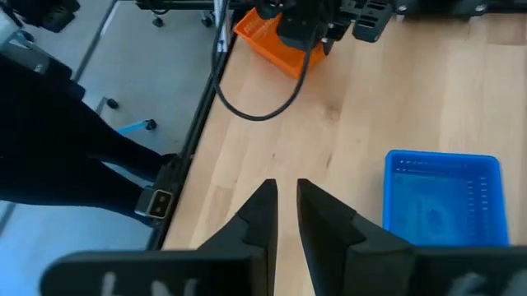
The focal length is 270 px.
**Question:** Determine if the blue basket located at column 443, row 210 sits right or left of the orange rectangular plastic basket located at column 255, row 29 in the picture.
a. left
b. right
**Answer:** b.

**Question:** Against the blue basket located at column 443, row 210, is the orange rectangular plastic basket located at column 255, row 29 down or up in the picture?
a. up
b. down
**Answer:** a.

